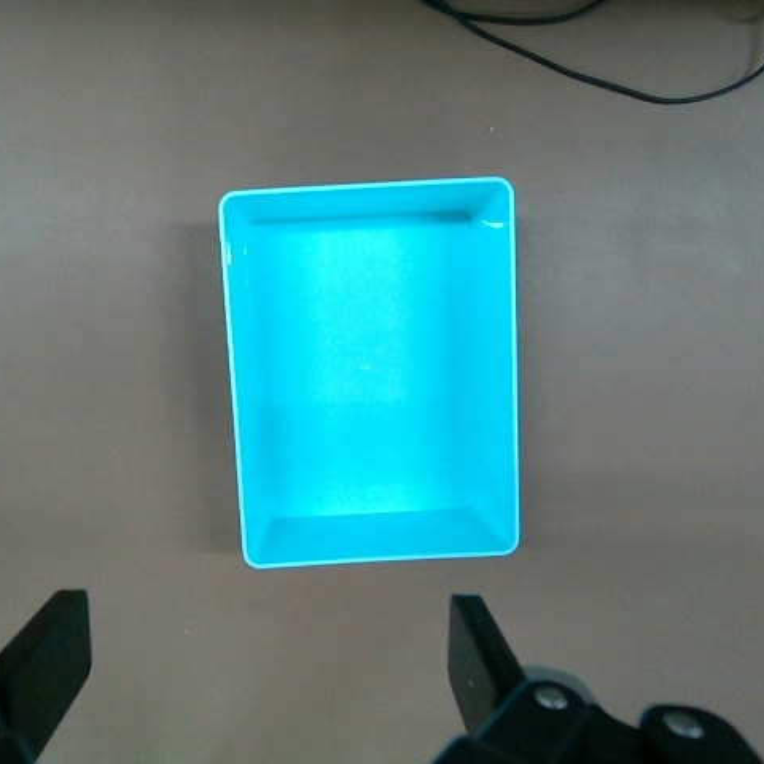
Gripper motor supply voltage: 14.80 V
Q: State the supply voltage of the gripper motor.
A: 14.80 V
Q: Measured only along the gripper's pointing direction, how far away from the fingertips is the bin located at (x=376, y=530)? I need it in cm. Tell me briefly.
A: Approx. 40.8 centimeters.
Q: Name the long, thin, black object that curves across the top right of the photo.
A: A black cable
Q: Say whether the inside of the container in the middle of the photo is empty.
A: Yes, there is nothing inside it.
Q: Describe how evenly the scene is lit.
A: The light is soft and fairly even, with faint shadows beside the container and a darker area along the top.
